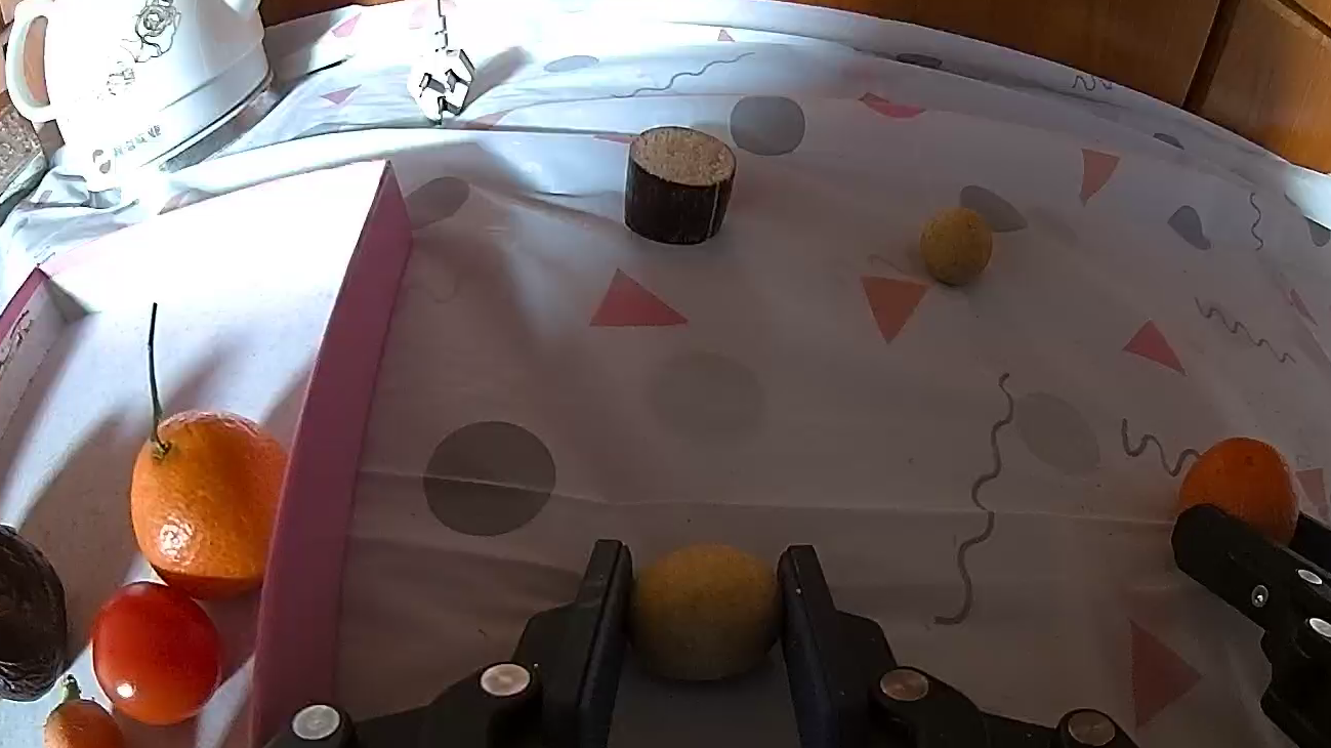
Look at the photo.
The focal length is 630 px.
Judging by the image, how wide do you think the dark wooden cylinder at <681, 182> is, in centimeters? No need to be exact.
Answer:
3 cm
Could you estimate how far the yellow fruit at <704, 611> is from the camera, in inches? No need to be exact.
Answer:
4 in
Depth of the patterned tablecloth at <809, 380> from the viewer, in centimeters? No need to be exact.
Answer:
17 cm
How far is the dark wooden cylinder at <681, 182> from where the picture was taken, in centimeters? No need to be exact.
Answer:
18 cm
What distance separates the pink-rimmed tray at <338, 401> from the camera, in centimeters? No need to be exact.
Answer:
12 cm
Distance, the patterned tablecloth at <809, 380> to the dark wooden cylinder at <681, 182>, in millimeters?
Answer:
72 mm
